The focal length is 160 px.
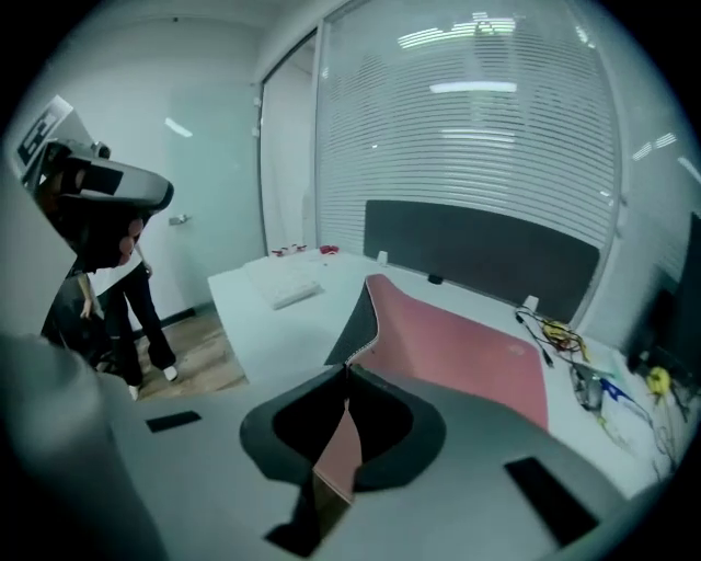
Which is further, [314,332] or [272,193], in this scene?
[272,193]

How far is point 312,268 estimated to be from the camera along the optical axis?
0.598 metres

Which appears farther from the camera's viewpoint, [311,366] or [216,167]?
[216,167]

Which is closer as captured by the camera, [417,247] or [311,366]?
[311,366]

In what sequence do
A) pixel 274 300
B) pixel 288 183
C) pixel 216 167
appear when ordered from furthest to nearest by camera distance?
1. pixel 288 183
2. pixel 216 167
3. pixel 274 300

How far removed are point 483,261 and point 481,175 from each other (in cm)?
25.6

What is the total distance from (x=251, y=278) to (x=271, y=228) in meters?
1.352

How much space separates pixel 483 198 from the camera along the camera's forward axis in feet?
1.247

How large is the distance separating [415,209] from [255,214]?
1448 mm

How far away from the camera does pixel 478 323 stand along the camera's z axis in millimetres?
317

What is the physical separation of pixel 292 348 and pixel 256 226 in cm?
152.6

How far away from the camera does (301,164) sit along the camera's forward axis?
1.653 metres

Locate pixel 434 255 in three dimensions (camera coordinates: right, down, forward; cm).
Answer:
(27.5, -8.5, 50.8)

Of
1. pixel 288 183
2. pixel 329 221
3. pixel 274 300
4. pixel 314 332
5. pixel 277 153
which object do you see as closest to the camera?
pixel 314 332

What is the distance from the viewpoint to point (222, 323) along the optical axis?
12.04 inches

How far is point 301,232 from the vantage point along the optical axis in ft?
6.587

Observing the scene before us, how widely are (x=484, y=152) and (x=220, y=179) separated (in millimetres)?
1744

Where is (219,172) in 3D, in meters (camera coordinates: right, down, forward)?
(-1.115, -0.929, 1.031)

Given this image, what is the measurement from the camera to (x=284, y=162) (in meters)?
1.508

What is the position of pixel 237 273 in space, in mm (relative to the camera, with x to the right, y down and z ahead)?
(-426, -31, 549)

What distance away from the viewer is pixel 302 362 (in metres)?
0.243

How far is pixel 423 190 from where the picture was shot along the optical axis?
19.37 inches

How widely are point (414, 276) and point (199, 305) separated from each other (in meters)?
1.903
